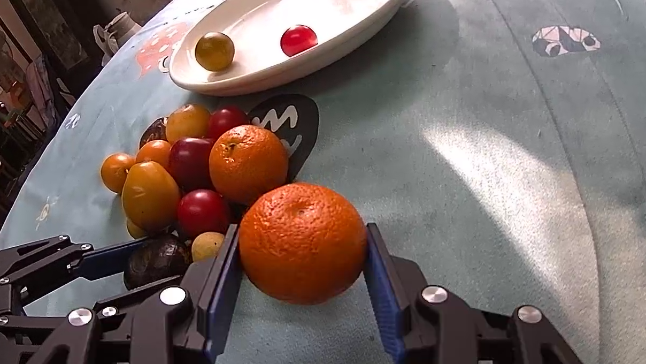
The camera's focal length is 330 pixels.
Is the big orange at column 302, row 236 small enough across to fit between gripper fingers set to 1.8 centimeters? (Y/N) N
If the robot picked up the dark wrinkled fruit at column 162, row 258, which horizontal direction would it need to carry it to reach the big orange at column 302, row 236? Right
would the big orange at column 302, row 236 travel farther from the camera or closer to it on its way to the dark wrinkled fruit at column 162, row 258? Farther
